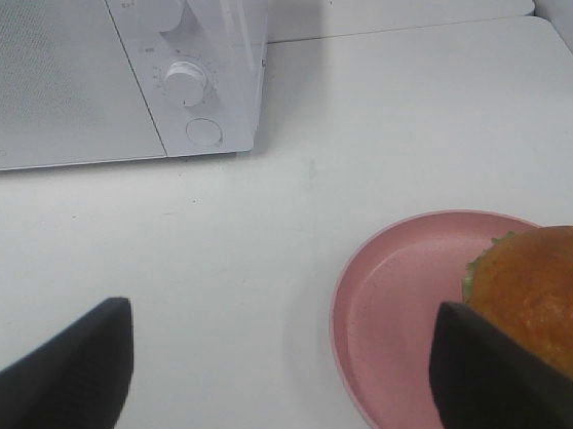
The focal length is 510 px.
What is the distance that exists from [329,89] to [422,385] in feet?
1.18

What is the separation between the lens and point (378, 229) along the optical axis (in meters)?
0.45

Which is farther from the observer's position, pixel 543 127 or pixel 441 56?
pixel 441 56

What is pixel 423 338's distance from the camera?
1.235ft

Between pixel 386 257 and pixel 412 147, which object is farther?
pixel 412 147

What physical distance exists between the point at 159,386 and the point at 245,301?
90 mm

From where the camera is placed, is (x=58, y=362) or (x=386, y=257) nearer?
(x=58, y=362)

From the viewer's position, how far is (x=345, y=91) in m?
0.59

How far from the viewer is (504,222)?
41.0 cm

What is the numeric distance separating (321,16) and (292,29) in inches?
1.92

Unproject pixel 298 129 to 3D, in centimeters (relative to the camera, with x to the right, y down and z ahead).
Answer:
(1.3, -9.2, 55.8)

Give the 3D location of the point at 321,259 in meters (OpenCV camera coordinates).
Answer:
(0.030, 0.038, 0.436)

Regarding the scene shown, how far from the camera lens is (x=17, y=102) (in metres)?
0.48

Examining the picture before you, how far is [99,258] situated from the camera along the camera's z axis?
47.2 cm

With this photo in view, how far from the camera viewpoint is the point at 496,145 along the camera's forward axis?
49.9 centimetres

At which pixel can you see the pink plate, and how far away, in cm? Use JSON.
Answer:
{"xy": [398, 314], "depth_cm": 39.2}

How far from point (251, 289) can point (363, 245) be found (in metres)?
0.10

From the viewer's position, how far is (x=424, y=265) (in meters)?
0.42
